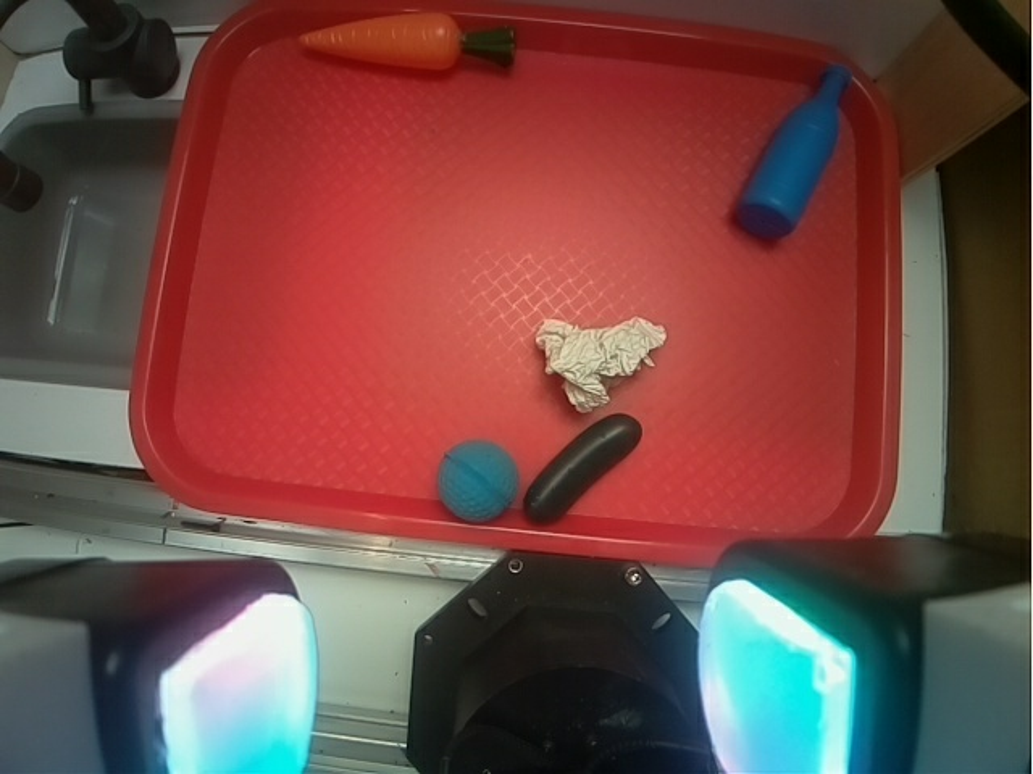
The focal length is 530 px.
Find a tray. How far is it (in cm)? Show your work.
Pixel: (322, 242)
Edge pixels: (154, 240), (900, 314)
Apparent span = √((900 − 154)² + (314 − 240)²) = 750 px
Physical span ≈ 42.3 cm
Distance from the camera = focal length × physical span ÷ apparent span = 530 × 42.3 ÷ 750 = 29.9 cm
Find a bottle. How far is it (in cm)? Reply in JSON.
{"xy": [793, 158], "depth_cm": 28.5}
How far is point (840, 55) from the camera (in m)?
0.295
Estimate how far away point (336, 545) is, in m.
0.297
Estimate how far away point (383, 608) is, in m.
0.295
